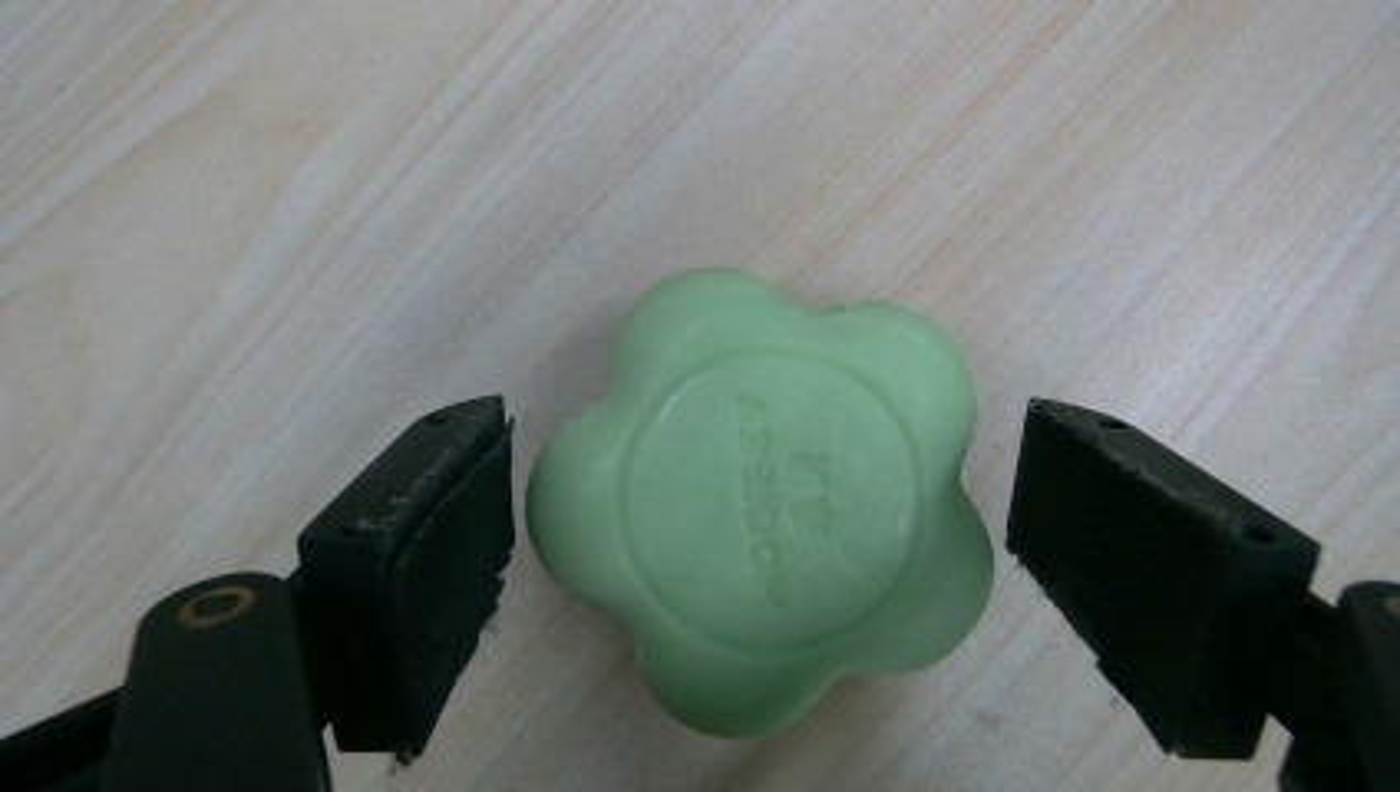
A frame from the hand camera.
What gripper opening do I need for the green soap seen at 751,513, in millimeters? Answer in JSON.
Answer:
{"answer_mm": 57}
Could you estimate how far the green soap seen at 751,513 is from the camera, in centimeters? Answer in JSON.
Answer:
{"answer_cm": 8.9}
